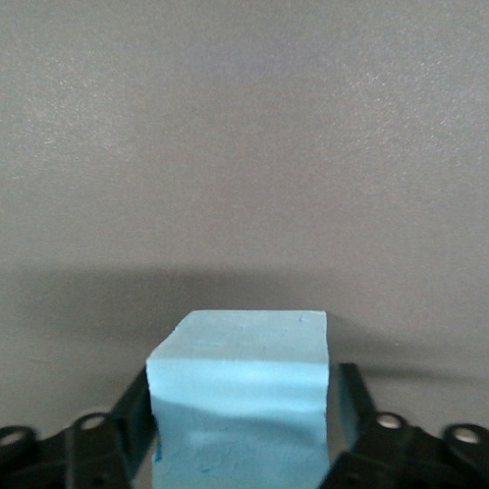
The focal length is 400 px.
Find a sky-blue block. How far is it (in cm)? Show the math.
Position in the image: (239, 377)
Opposite edges: (151, 399), (325, 399)
Size in the image = 325 − 151 = 174 px
Actual size ≈ 5.5 cm
Depth = focal length × actual size / size in the image = 400 × 5.5 / 174 = 12.6 cm
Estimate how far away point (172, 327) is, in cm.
18.5
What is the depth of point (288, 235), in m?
0.18
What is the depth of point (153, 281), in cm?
18.3
